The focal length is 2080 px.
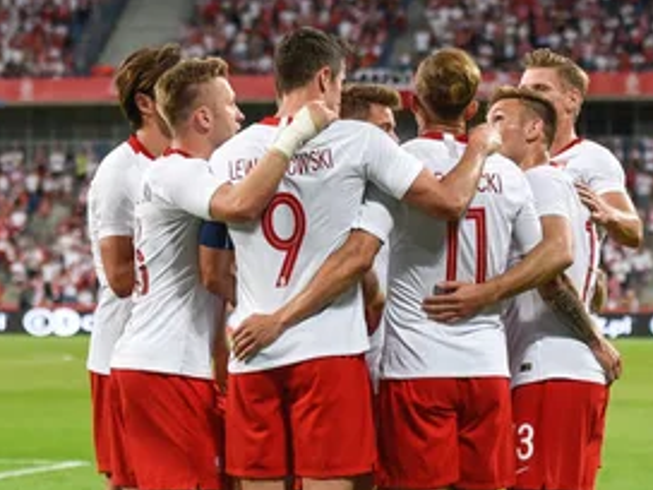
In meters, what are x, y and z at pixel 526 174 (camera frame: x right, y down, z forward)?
(0.89, -0.32, 9.30)

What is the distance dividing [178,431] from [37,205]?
171 ft

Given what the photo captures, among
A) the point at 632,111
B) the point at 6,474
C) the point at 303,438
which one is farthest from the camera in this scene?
the point at 632,111

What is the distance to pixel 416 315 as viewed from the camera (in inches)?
345

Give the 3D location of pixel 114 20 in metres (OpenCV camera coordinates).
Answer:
(-6.67, -7.05, 64.93)

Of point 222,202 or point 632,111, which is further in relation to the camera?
point 632,111

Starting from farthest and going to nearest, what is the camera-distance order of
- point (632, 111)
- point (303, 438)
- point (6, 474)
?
point (632, 111)
point (6, 474)
point (303, 438)

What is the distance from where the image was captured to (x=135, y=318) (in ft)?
30.3

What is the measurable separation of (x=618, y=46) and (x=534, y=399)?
169 feet

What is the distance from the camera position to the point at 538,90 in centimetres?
989

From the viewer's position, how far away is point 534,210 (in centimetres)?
905

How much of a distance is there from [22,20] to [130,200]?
2209 inches

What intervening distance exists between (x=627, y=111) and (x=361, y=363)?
52.2m

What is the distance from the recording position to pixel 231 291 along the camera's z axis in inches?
358

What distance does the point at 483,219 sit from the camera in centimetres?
887

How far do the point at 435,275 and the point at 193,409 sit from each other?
3.99 ft

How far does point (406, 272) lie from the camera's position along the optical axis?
8868 millimetres

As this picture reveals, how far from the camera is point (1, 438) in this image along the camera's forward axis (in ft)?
73.9

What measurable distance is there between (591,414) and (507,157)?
1.21m

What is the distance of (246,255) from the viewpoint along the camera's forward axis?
8.73 m

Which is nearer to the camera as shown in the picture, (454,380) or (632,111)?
(454,380)

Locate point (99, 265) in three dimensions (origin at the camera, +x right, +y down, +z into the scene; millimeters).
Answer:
(-1076, 97, 9807)
